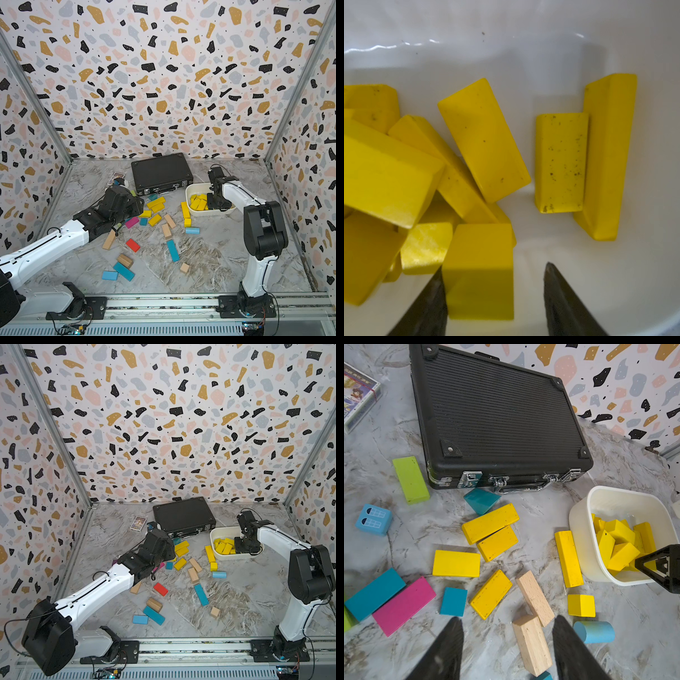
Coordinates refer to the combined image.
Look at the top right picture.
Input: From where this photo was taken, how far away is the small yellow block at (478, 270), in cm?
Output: 7.6cm
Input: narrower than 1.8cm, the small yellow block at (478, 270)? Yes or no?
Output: No
